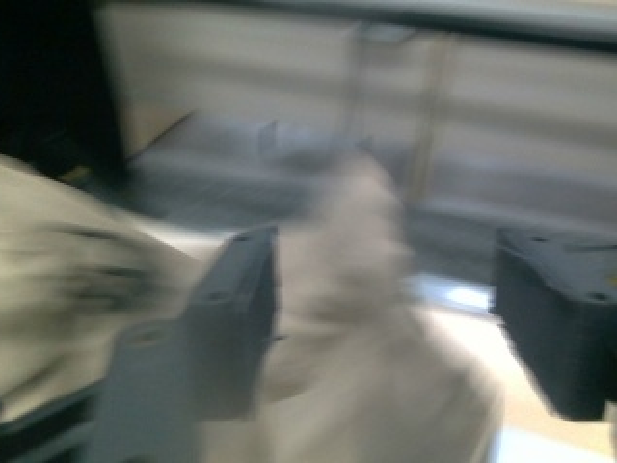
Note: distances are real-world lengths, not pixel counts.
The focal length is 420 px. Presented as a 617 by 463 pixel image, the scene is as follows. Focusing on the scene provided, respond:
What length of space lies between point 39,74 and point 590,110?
1403mm

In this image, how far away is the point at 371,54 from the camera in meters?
1.206

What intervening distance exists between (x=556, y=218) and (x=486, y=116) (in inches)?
18.87

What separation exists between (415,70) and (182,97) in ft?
2.660

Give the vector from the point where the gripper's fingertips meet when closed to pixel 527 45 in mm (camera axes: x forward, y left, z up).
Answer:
(648, -398, 362)

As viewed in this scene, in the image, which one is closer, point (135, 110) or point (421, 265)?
point (421, 265)

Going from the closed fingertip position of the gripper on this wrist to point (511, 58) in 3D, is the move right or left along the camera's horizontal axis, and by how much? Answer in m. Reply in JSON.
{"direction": "right", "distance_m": 0.541}

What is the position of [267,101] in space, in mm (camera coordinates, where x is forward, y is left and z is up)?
(1407, 133, 431)

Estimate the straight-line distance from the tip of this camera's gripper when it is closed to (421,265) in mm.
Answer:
1187

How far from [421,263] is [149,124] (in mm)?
1125

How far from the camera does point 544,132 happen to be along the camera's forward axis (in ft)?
3.896

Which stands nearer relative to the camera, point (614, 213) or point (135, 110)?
point (614, 213)

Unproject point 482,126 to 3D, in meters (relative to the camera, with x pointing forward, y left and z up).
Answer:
(1.240, -0.537, 0.323)

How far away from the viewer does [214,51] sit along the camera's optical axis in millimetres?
1351

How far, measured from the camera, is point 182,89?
1487mm

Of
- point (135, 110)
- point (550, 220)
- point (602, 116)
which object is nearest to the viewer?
point (602, 116)

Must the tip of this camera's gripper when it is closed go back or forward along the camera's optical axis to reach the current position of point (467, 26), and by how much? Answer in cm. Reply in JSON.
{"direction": "forward", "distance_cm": 66.1}

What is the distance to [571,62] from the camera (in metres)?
1.055

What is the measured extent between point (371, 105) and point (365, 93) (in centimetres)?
4.1

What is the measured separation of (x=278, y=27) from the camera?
4.079 feet

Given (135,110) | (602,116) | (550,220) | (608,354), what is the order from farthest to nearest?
(135,110) → (550,220) → (602,116) → (608,354)

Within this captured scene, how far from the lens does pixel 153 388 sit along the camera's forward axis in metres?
0.059

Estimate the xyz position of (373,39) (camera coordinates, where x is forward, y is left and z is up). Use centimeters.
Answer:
(118.0, -18.6, 54.8)

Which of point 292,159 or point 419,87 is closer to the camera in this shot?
point 419,87

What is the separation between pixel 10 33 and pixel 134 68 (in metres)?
0.584

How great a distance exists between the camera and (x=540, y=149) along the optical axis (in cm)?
122.3

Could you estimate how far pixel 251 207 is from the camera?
4.721 feet
